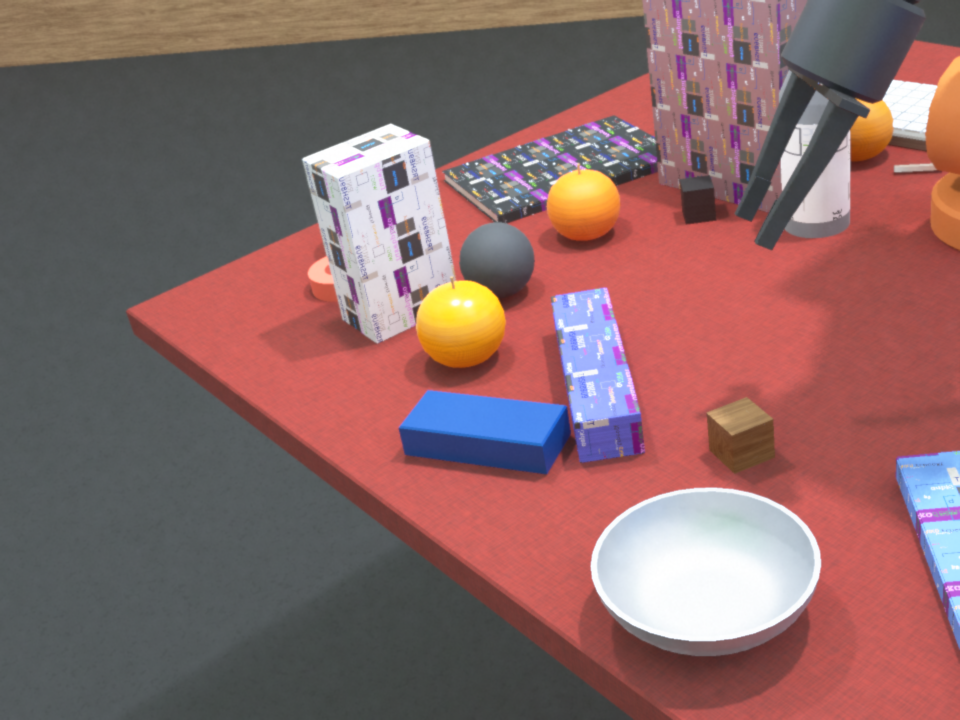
Input: Estimate the true distance between the point at [763, 473] and the book at [548, 158].
(a) 575 mm
(b) 1140 mm
(c) 1605 mm
(d) 809 mm
Output: a
Input: In three-dimensional space, how far apart are the block at [741, 435] and the ball at [497, 258]?
(a) 310 mm
(b) 148 mm
Output: a
Input: Is the book at [548, 158] nearer to the camera than the ball at [497, 258], or the other way round?
(a) the ball
(b) the book
Output: a
Input: depth from camera for the block at [741, 435]
(a) 404 mm
(b) 813 mm
Output: b
Input: Depth estimate for the point at [953, 271], please.
(a) 1002 mm
(b) 529 mm
(c) 279 mm
(d) 1899 mm
Output: a
Input: depth of the point at [621, 170]
(a) 667 mm
(b) 1248 mm
Output: b
Input: Roughly how much farther back than the point at [794, 432] is the point at [655, 78]?
(a) 654 mm
(b) 316 mm
(c) 2799 mm
(d) 1353 mm
Output: b
